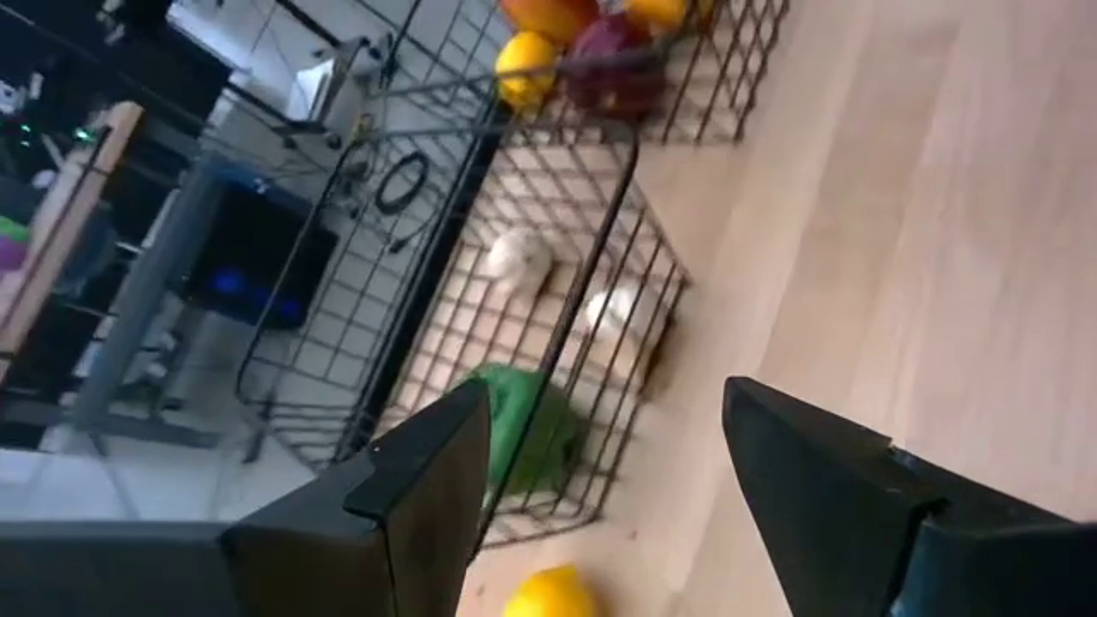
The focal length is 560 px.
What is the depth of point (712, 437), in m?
0.308
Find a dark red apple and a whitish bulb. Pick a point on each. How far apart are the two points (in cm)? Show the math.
Dark red apple: at (607, 86), depth ≈ 39.5 cm
Whitish bulb: at (520, 256), depth ≈ 39.9 cm
Offset across the image ≈ 13.6 cm
Depth offset = 39.9 - 39.5 = 0.4 cm
Straight-line distance = √(offset across the image² + depth offset²) = √(13.6² + 0.4²) = 13.6 cm
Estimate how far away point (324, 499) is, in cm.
6.2
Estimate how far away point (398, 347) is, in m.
0.491
